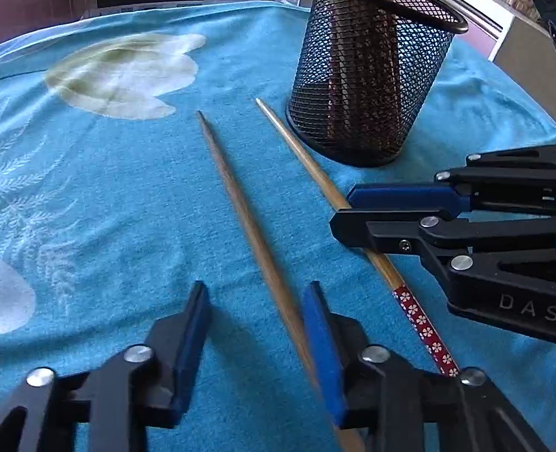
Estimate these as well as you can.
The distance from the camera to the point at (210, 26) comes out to 26 centimeters.
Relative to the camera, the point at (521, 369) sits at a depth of 13 centimeters.
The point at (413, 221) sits 13 centimeters from the camera.
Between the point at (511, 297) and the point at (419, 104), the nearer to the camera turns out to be the point at (511, 297).
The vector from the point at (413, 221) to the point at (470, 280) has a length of 4 centimeters.
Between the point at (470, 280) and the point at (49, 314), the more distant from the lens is the point at (49, 314).
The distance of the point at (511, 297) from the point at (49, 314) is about 16 centimeters.
